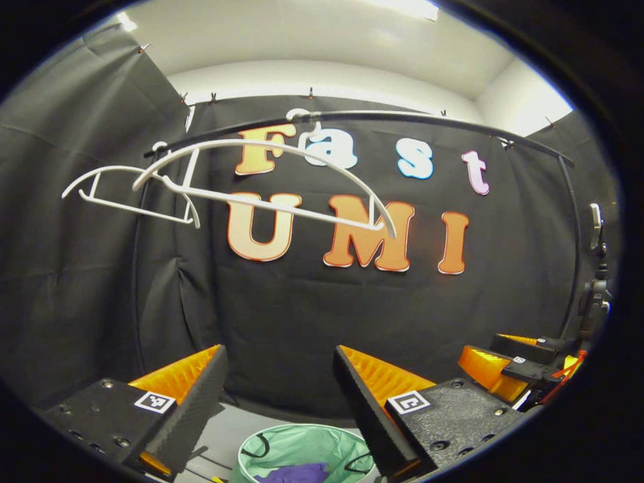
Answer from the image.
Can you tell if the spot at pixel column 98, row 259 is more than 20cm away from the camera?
yes
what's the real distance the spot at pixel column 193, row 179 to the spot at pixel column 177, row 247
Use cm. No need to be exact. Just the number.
39
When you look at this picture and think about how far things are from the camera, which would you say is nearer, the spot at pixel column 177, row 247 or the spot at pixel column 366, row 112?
spot at pixel column 366, row 112
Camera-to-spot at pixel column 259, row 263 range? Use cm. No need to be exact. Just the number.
87
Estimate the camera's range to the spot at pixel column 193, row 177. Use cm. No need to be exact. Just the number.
92
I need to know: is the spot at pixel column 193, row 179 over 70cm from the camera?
yes
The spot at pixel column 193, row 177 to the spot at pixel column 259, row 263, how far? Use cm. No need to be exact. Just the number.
60
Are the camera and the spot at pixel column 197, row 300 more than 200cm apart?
no
